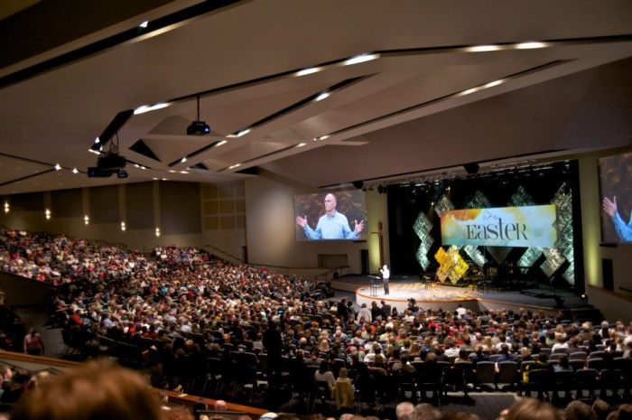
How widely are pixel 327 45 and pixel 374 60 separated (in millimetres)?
1009

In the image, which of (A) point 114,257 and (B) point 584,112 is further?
(A) point 114,257

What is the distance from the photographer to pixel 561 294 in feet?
55.8

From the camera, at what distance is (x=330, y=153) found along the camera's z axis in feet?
67.7

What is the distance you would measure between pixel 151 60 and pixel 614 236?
13.7 m

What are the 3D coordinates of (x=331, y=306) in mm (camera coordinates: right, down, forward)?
(552, 3377, 16203)

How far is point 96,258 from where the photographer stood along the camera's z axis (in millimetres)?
22203

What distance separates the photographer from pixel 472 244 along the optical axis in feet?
65.9

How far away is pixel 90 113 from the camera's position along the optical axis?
8797mm

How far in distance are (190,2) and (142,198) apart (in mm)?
26589

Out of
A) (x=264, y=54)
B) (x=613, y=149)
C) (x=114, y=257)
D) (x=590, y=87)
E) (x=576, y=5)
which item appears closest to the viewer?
(x=576, y=5)

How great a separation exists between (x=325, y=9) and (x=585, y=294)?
14.9 meters

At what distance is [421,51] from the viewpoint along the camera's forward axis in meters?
6.84

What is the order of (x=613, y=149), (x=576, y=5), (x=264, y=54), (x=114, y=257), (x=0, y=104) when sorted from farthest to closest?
(x=114, y=257) → (x=613, y=149) → (x=0, y=104) → (x=264, y=54) → (x=576, y=5)

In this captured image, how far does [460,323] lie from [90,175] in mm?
9661

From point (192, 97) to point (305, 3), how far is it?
3.92 metres

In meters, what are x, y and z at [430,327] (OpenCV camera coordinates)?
(2.76, 2.84, 11.22)

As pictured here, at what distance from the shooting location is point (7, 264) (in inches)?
749

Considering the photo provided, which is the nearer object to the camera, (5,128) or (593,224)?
(5,128)

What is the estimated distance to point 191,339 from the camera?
1048 centimetres

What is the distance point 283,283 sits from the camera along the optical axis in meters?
20.1

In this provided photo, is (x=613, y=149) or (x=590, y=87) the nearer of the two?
(x=590, y=87)

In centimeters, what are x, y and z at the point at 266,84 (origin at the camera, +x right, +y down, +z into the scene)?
(-83, -212, 782)
